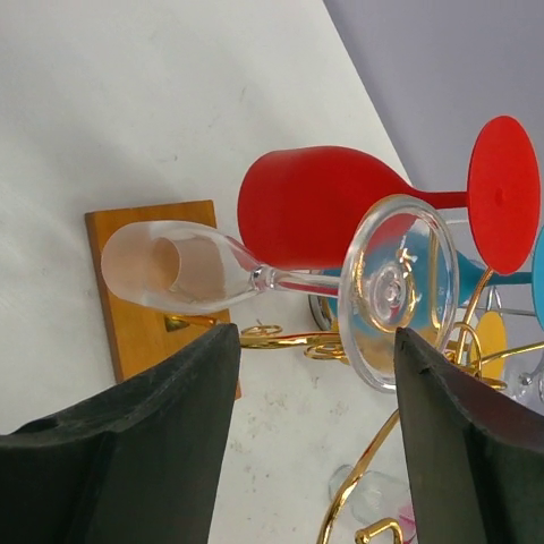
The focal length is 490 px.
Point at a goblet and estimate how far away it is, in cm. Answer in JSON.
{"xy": [306, 181], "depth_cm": 29.2}
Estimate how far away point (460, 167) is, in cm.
72.3
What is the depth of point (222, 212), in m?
0.528
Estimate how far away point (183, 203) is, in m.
0.472
